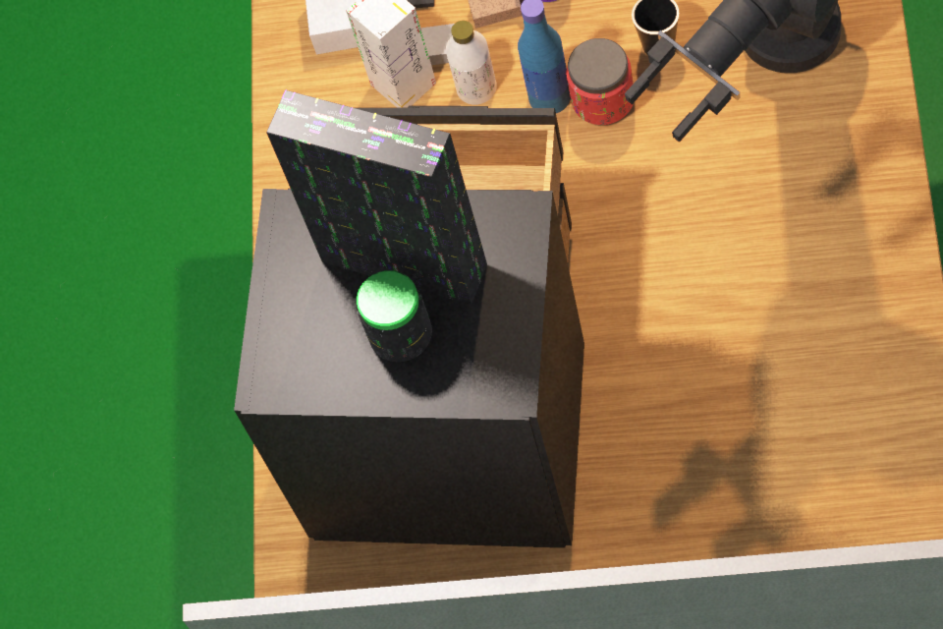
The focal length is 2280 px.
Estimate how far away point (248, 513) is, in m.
3.66
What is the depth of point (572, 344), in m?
2.88
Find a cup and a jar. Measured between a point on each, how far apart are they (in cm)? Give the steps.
Cup: at (654, 21), depth ~ 319.3 cm
Jar: at (599, 81), depth ~ 308.1 cm
Gap across the image ~ 12.7 cm
Depth gap = 319.3 - 308.1 = 11.2 cm
Straight-line distance = sqrt(gap across the image**2 + depth gap**2) = sqrt(12.7**2 + 11.2**2) = 16.9 cm
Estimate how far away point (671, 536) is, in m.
2.90
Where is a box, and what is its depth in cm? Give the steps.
Location: (379, 194)
Edge pixels: (281, 168), (474, 222)
Size in pixels = sqrt((474 - 281)**2 + (222 - 168)**2) = 200 px
True size ~ 22.1 cm
Depth = focal length * true size / size in pixels = 2280 * 22.1 / 200 = 251.9 cm
